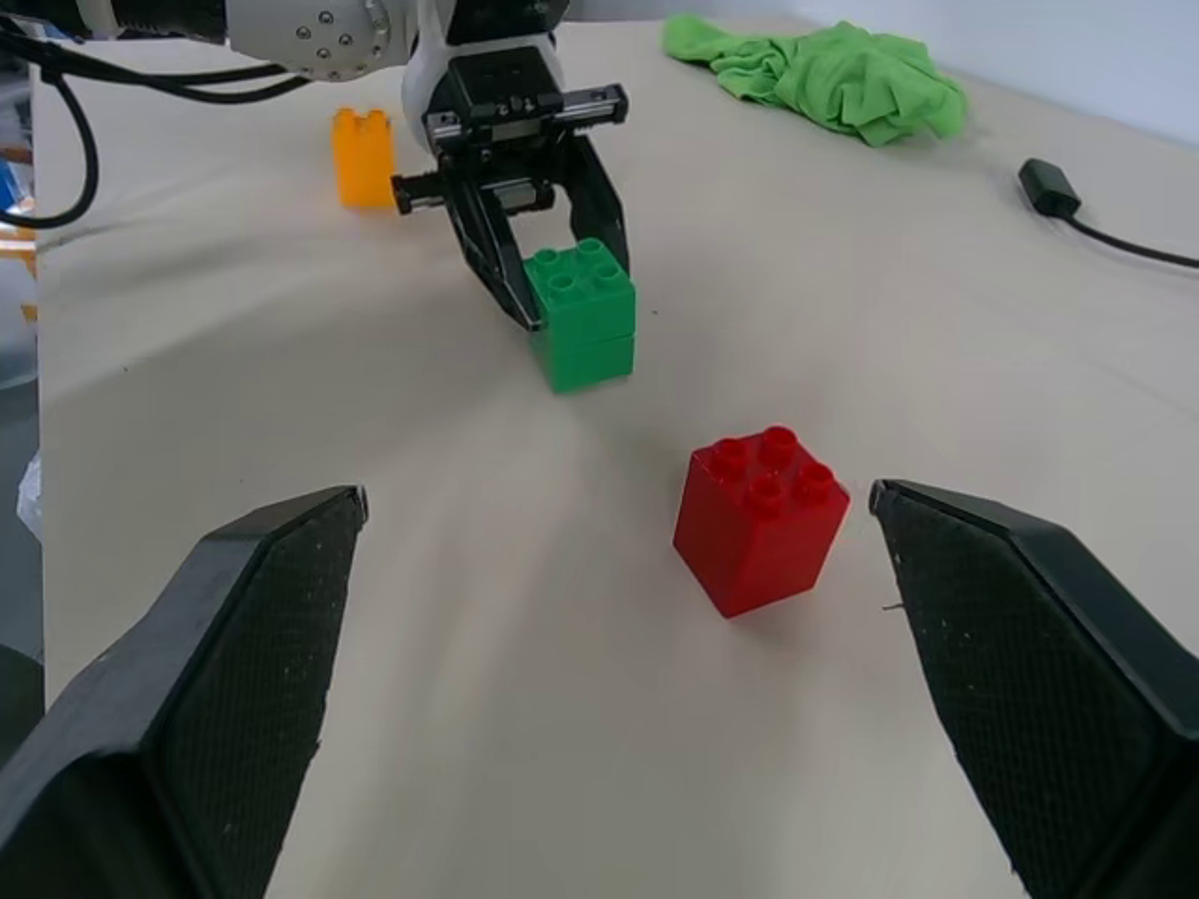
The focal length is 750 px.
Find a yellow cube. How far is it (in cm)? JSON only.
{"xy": [362, 156], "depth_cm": 37.3}
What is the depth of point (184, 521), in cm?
22.1
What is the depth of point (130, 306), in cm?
30.6
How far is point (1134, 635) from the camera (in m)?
0.063
